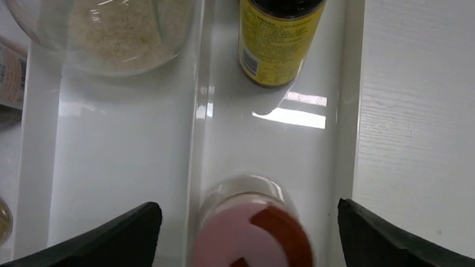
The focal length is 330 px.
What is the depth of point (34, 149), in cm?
20.6
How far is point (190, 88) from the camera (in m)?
0.223
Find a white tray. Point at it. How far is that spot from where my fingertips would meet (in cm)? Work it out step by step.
Where the fingertips would meet: pixel (248, 207), depth ≈ 14.9 cm
White tray: pixel (111, 146), depth ≈ 22.0 cm
Forward = object depth − fingertip depth = 22.0 − 14.9 = 7.1 cm
Right of the fingertips ≈ -9.6 cm
Down from the fingertips ≈ -3.2 cm
Distance = √(forward² + right² + down²) = √(7.1² + (-9.6)² + (-3.2)²) = 12.4 cm
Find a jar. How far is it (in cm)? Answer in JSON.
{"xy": [122, 27], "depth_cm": 16.6}
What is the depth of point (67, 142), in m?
0.219
